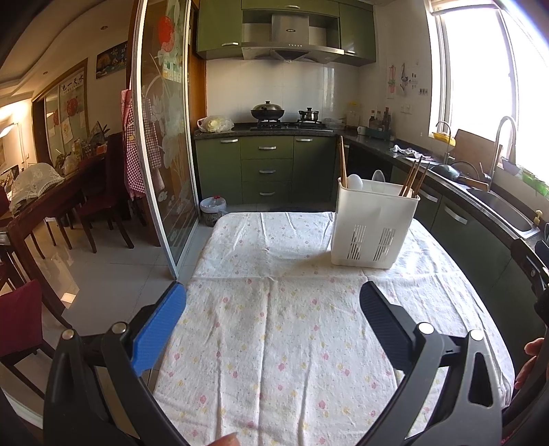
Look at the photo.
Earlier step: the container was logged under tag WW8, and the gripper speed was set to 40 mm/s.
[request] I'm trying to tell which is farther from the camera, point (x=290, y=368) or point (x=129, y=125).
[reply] point (x=129, y=125)
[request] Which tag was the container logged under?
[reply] The container was logged under tag WW8.
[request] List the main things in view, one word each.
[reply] table, container, chopsticks, cabinets, stove, pot, hood, sink, faucet, window, chairs, gripper
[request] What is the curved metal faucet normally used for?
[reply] running water into the sink
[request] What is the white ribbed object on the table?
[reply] It is a container holding utensils.
